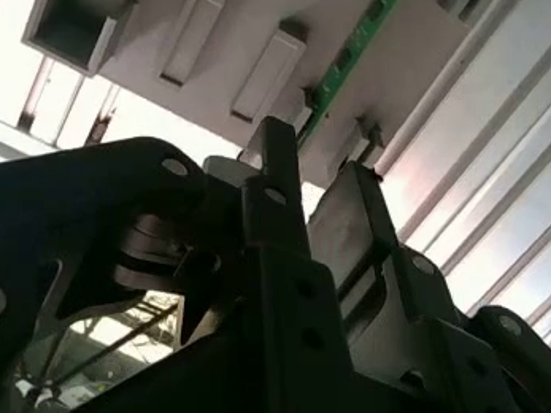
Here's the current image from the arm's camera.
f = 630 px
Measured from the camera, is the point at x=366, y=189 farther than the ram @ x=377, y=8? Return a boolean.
False
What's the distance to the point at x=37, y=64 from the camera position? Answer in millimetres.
Approx. 353 millimetres
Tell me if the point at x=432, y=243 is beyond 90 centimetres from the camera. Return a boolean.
False
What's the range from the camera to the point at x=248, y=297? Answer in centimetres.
Approx. 9.2 centimetres
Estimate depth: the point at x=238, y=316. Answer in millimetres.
Approx. 94 millimetres
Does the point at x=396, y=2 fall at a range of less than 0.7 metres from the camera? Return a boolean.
True
